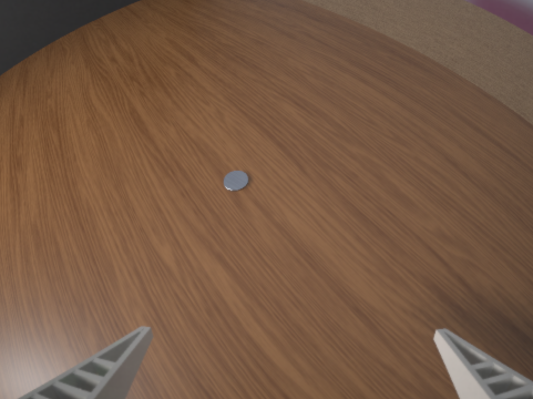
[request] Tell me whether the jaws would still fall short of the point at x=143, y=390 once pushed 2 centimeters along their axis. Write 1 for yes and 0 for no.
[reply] 1
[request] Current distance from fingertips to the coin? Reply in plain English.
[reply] From the fingertips, the distance to the coin comes to 15.1 centimeters.
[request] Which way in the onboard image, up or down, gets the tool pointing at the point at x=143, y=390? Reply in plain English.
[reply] Per the wrist feed, pointing the jaws at the point at x=143, y=390 needs a move down.
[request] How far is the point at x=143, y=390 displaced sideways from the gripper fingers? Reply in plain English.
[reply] Seen from the wrist camera, the point at x=143, y=390 is offset from the fingertips by 8.6 centimeters to the left.
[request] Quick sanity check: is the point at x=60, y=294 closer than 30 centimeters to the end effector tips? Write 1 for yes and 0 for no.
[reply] 1
